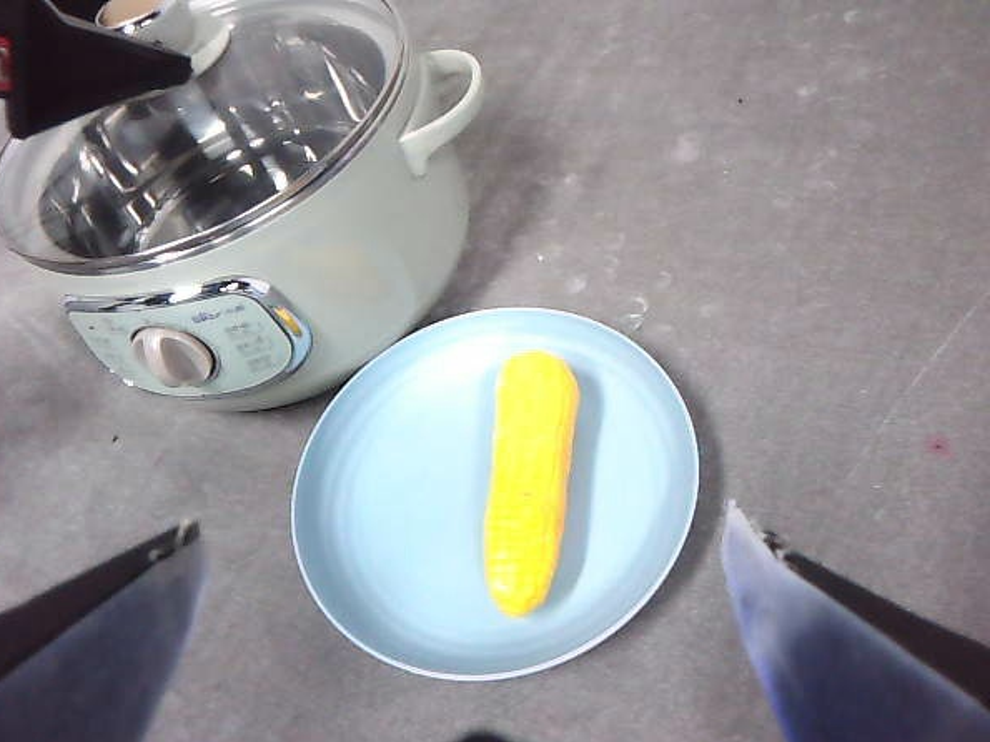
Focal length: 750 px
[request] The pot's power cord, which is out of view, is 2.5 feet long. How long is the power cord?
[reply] 2.5 feet
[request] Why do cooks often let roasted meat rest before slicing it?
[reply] Resting helps the meat keep more of its juices when it is cut.
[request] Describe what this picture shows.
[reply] Between the tips of a gripper, a blue plate holding a yellow corn cob sits on a grey surface, with a lidded electric pot at the upper left.
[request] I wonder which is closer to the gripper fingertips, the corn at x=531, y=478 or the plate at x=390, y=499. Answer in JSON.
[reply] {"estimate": "corn"}
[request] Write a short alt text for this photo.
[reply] A yellow corn cob lies on a light blue plate beside a pale green electric pot.
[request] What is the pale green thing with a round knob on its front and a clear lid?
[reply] An electric cooking pot
